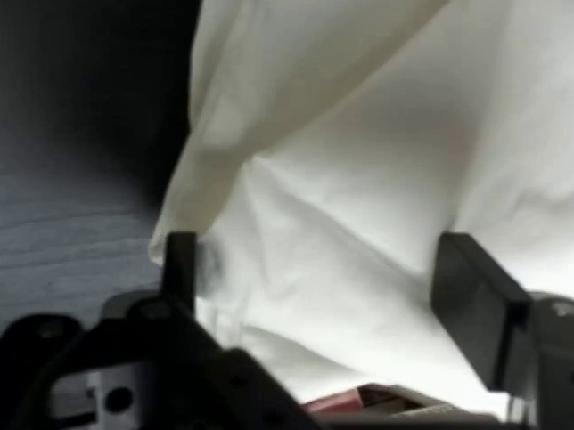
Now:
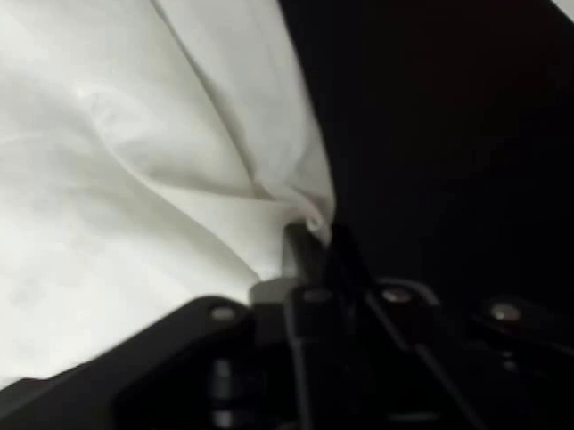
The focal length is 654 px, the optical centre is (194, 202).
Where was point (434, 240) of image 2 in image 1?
out of view
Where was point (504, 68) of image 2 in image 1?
out of view
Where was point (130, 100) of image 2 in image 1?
out of view
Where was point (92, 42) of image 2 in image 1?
out of view
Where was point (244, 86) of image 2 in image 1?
out of view
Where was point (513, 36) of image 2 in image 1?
out of view
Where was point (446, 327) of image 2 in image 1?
on the gripper
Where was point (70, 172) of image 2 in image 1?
out of view
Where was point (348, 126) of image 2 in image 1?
out of view
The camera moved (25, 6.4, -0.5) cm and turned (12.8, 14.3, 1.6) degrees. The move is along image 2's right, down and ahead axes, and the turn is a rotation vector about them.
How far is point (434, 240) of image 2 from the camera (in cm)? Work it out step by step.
Same point in image 1: out of view, so can't triangulate
Estimated depth ≈ 39.5 cm
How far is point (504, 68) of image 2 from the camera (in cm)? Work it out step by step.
Same point in image 1: out of view, so can't triangulate
Estimated depth ≈ 39.6 cm
